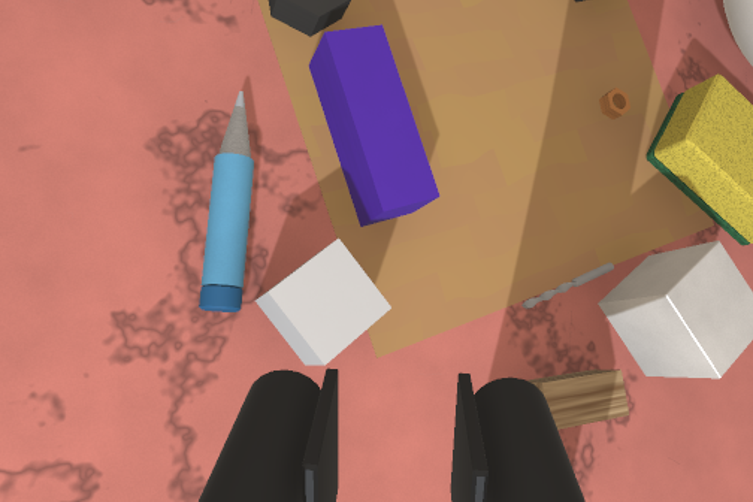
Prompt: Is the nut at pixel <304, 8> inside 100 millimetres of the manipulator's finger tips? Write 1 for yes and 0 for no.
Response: 0

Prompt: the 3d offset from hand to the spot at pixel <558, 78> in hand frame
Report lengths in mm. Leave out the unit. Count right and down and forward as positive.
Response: [95, -38, 300]

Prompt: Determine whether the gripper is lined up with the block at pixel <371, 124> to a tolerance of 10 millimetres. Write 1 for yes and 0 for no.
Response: 0

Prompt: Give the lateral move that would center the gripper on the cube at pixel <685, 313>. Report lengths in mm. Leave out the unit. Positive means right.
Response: 142

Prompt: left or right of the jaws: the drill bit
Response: right

